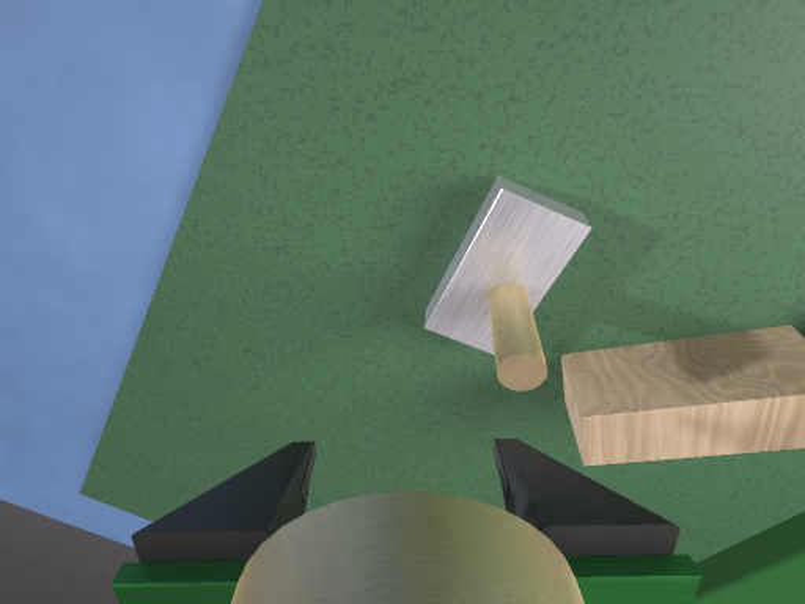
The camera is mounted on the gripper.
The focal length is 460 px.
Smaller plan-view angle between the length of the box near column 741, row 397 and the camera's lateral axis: 14°
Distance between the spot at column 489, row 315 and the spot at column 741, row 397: 120 mm
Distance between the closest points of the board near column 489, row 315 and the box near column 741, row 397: 37 mm
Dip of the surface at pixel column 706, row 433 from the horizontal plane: 0°
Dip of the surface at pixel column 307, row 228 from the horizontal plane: 0°
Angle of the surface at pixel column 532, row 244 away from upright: 90°
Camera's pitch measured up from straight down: 34°
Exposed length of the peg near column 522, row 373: 54 mm
